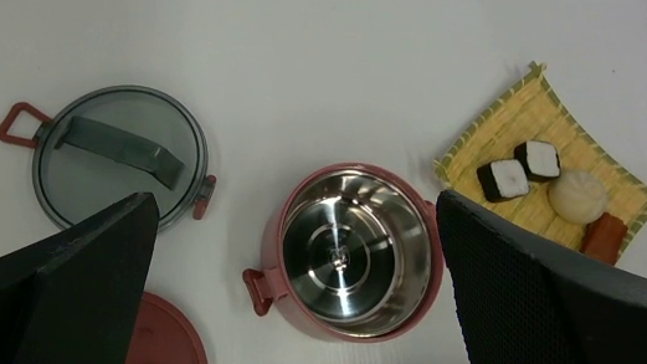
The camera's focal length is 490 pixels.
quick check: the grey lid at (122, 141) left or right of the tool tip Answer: left
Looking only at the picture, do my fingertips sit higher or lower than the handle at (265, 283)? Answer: higher
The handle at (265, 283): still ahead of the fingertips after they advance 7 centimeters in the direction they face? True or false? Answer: true
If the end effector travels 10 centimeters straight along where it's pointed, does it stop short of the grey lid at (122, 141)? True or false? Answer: true
